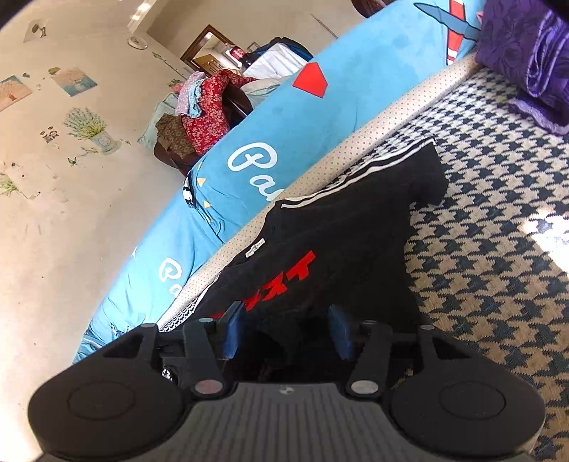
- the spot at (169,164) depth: 150.0 centimetres
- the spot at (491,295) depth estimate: 14.2 centimetres
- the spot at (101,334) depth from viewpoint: 74.3 centimetres
